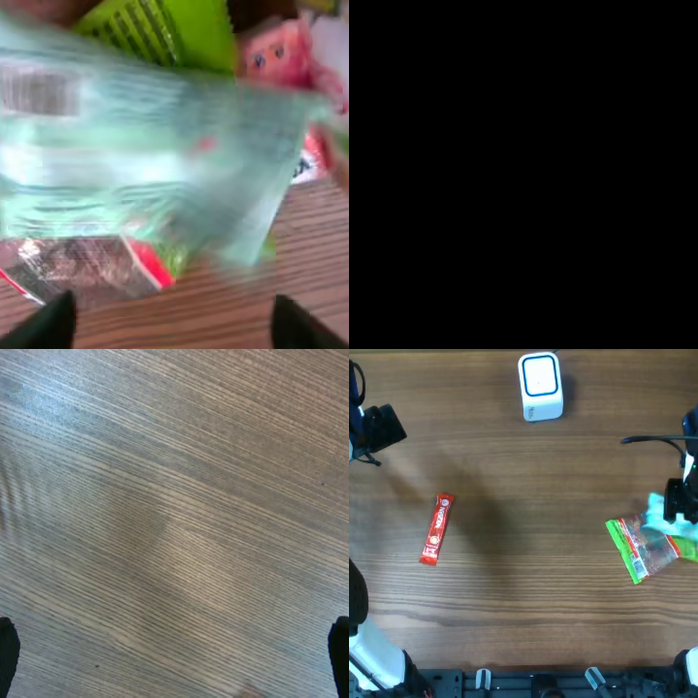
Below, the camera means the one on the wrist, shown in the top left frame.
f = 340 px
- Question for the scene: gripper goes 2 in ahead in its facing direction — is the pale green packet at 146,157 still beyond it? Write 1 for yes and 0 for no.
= 0
